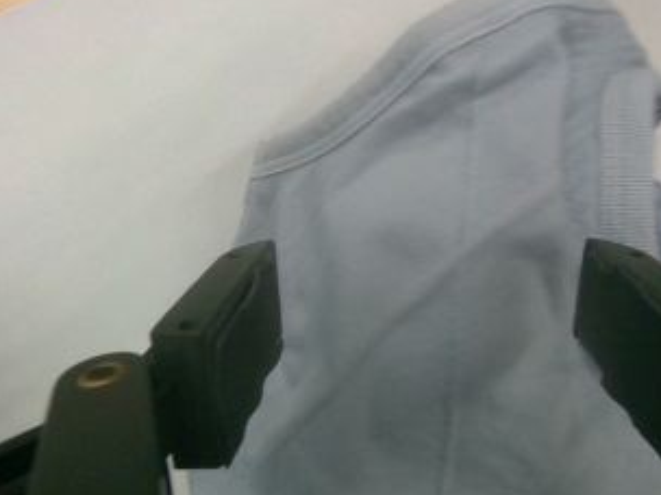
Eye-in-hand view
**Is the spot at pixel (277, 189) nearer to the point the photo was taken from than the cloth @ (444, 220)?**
No.

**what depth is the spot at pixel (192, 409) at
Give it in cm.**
7 centimeters.

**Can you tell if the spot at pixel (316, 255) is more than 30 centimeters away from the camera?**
No.

